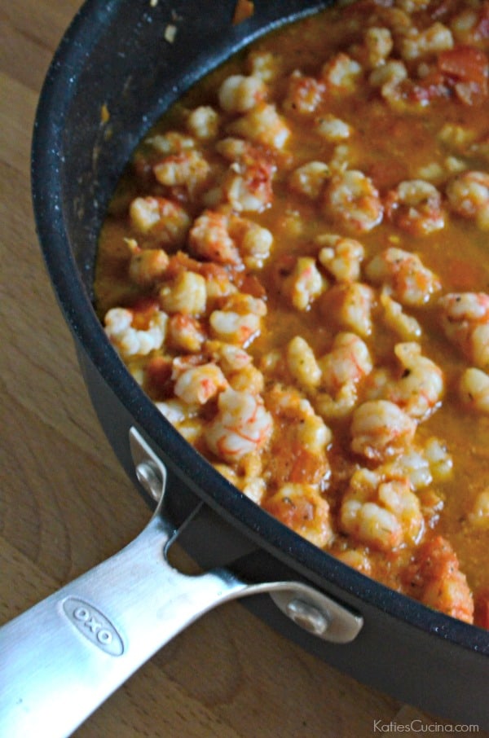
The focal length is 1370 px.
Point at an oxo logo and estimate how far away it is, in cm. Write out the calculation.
Pixel: (94, 625)
Opposite edges: (65, 599), (122, 652)
Size in the image = √((122 - 65)² + (652 - 599)²) = 78 px
Real size ≈ 2.0 cm
Depth = focal length · real size / size in the image = 1370 · 2.0 / 78 = 35.1 cm
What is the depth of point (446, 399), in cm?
44.5
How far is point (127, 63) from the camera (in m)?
0.498
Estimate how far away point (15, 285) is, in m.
0.485
